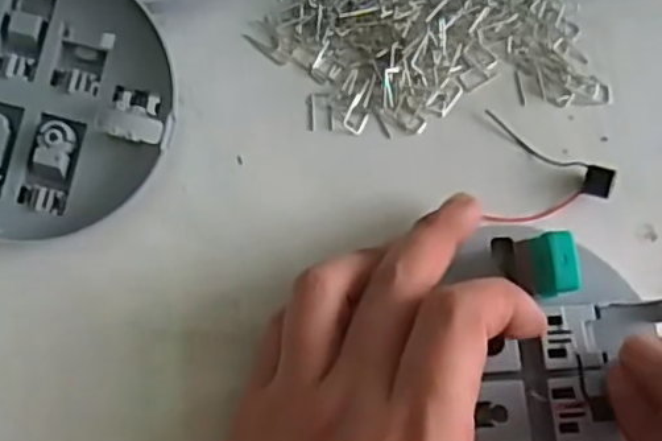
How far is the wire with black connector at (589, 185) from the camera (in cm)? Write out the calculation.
Edge pixels: (484, 110), (608, 198)
True size ≈ 5.7 cm
Size in the image = √((608 - 484)² + (198 - 110)²) = 152 px
Focal length ≈ 760 px
Depth = focal length × true size / size in the image = 760 × 5.7 / 152 = 28.5 cm
